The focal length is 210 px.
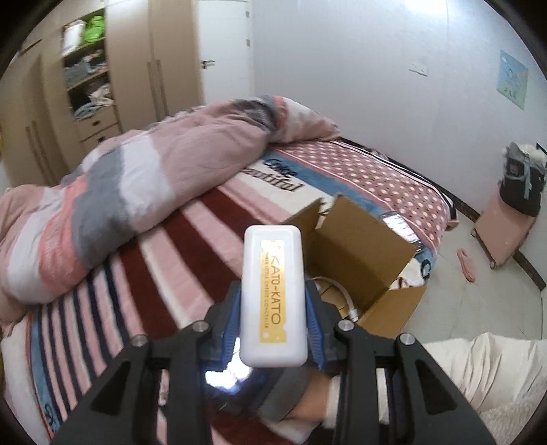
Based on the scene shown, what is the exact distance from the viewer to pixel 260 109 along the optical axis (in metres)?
0.68

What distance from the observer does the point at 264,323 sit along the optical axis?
10.0 centimetres

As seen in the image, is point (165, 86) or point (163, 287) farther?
point (165, 86)

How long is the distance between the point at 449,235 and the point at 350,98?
1513mm

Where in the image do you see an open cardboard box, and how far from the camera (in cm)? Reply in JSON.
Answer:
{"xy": [362, 267], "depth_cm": 30.4}

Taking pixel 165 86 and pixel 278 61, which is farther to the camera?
pixel 278 61

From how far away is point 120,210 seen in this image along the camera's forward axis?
0.43 m

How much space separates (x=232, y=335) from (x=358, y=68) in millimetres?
2166

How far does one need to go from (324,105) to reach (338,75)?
1.296 feet

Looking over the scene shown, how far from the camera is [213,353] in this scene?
0.225ft

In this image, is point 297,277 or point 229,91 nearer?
point 297,277

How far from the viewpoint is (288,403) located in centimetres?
18.5

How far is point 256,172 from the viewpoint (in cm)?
69.3

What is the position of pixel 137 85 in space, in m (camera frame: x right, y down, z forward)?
(-1.189, -1.291, 1.215)

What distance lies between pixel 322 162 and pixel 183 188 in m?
0.49

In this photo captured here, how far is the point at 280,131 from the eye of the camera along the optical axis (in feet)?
2.50

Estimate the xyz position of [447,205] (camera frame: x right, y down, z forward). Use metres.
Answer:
(0.653, -0.101, 0.579)

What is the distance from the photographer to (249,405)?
176 mm

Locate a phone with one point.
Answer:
(398, 226)

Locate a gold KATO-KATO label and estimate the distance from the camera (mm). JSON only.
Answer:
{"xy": [272, 294], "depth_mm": 109}
